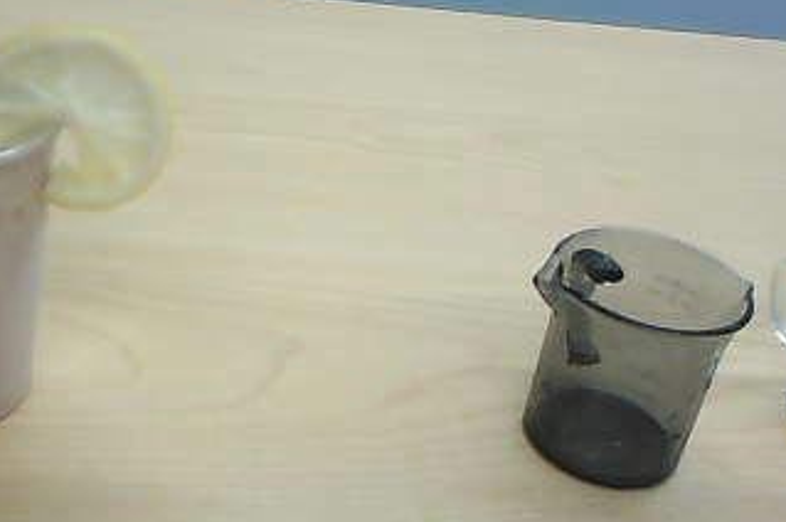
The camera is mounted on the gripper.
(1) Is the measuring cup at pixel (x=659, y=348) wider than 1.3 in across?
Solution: Yep.
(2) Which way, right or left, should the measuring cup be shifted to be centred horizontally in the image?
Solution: Left.
